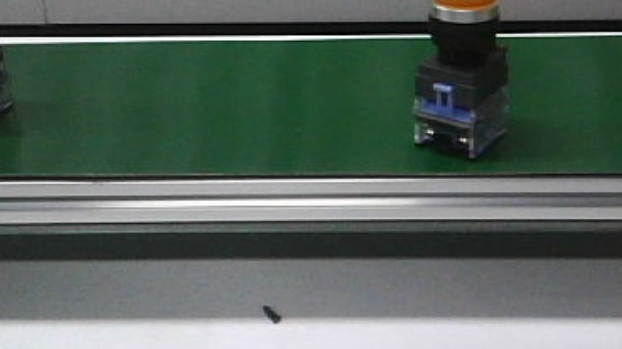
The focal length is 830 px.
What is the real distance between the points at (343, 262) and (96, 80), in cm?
15.8
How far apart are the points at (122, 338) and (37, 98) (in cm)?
13.2
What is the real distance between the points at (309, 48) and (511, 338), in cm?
19.8
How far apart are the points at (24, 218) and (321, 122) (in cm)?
13.4
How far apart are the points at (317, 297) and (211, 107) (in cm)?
10.3
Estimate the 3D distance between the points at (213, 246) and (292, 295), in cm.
5.8
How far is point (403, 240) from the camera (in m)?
0.41
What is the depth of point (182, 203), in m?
0.35
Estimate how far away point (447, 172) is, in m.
0.34
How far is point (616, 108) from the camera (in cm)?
38.6
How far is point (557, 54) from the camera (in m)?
0.44
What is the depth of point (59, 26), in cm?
69.9
